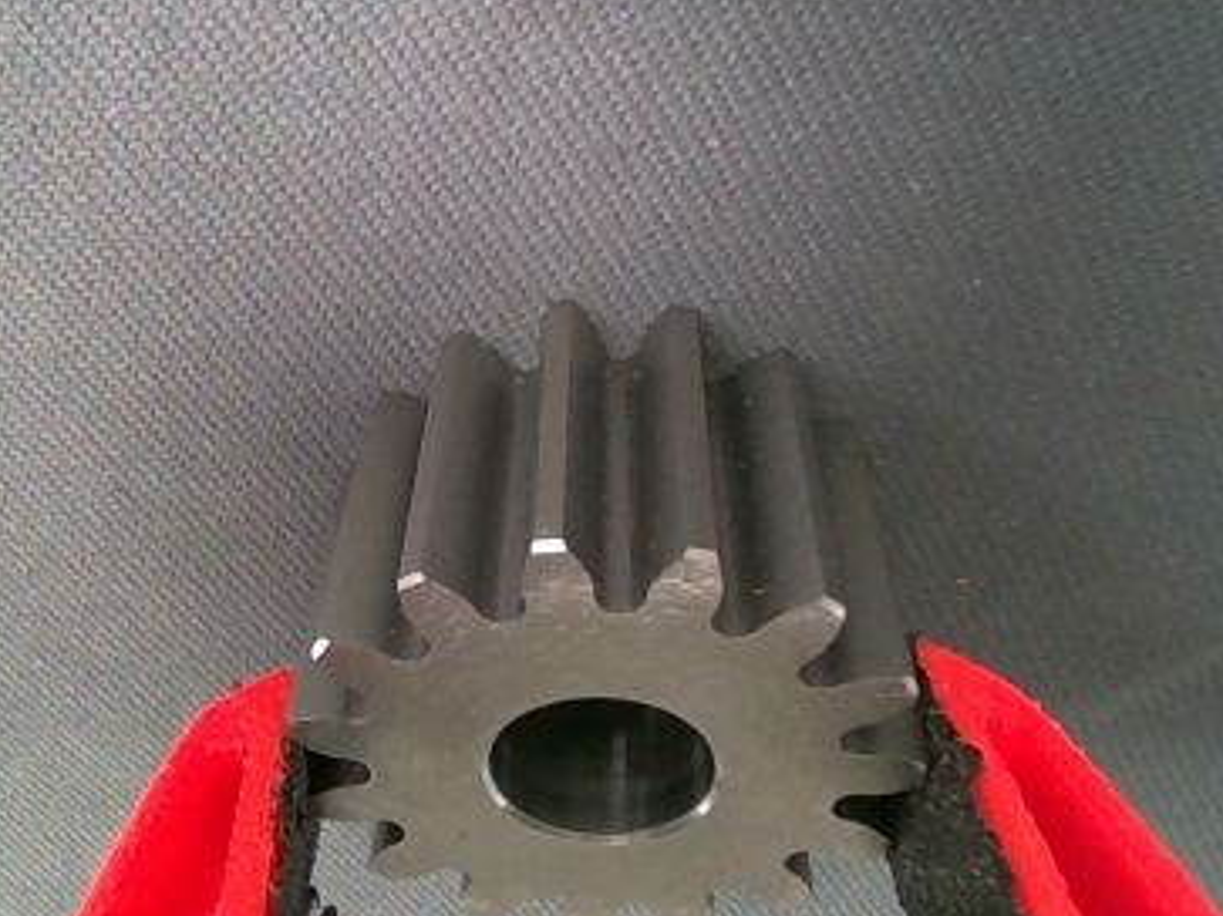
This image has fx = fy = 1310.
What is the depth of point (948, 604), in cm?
10.9
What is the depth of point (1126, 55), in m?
0.080
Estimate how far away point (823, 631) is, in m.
0.076
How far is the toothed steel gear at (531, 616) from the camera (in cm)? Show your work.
True size ~ 3.6 cm
Endpoints: (318, 616), (894, 616)
Apparent size = 894 - 318 = 576 px
Depth = focal length * true size / apparent size = 1310 * 3.6 / 576 = 8.2 cm
